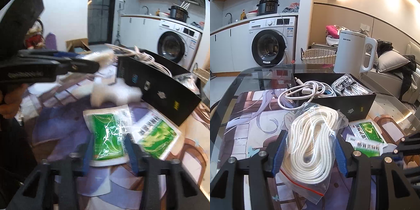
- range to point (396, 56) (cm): 101.9
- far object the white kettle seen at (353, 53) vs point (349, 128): white kettle seen at (353, 53)
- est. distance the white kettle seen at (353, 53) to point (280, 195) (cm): 52.8
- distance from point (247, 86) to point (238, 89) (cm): 3.8
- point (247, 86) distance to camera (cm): 35.2
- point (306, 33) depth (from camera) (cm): 106.5
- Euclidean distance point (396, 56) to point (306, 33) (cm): 117.2
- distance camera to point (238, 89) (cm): 33.0
